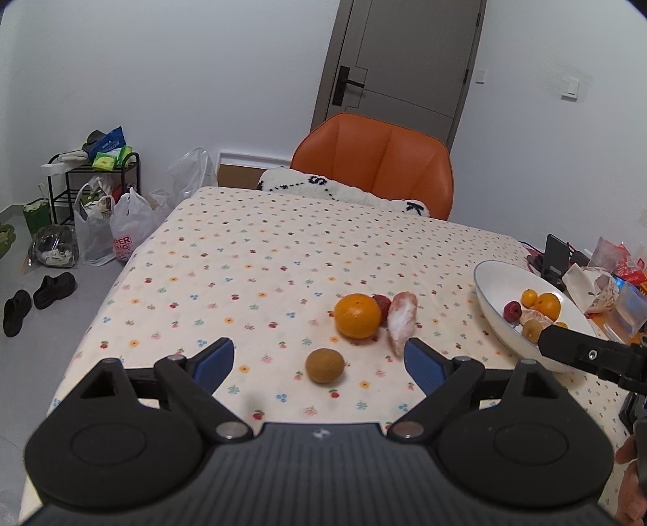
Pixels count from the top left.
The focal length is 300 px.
the peeled citrus segment at [401, 321] aperture needed (centimetres): 2.5
3D distance between the peeled citrus segment at [401, 321] and the small red fruit at [381, 303] (centimetres): 3.4
the brown round fruit at [324, 365] width, estimated (centimetres): 2.9
more distant: the table at [250, 251] or the peeled citrus segment at [401, 321]: table
